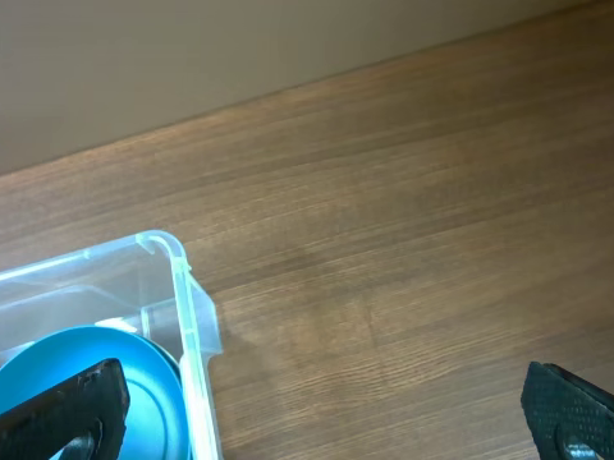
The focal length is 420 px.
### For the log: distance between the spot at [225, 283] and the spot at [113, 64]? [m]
I'd say 0.26 metres.

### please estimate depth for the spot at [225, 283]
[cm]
It's about 46 centimetres away.

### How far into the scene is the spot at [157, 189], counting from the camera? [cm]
About 51 centimetres from the camera.

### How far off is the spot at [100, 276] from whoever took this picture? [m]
It's about 0.36 metres away.

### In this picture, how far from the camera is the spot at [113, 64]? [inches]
17 inches or so.

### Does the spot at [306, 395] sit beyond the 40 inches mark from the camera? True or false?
False

